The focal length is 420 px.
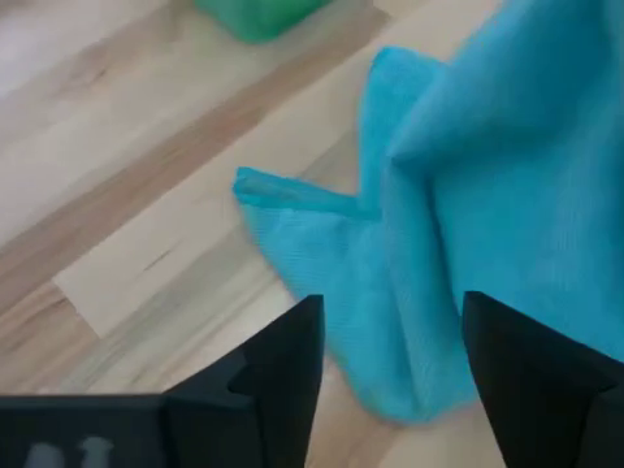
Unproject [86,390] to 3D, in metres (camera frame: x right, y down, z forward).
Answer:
(-0.100, 0.070, 0.197)

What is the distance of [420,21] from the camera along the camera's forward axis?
29.3 centimetres

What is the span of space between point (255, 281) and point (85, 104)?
0.532 feet

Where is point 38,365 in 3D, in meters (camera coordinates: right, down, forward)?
(-0.124, 0.060, 0.203)

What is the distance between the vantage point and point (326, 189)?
23.5 cm

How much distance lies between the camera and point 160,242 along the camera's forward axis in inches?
8.94

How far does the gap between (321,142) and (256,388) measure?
20.5 centimetres

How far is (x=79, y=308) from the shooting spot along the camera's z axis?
21.4 centimetres

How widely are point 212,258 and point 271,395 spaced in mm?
165

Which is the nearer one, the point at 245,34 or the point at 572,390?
the point at 572,390

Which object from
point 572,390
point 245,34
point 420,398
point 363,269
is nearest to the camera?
point 572,390

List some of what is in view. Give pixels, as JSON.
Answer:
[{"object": "blue cloth", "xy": [557, 195]}]

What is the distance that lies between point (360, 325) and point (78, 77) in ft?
0.785

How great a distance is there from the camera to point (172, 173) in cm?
24.6

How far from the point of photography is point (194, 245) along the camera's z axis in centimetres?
22.5

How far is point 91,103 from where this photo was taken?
27.2cm

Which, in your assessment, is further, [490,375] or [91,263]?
[91,263]

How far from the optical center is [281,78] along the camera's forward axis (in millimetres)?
275
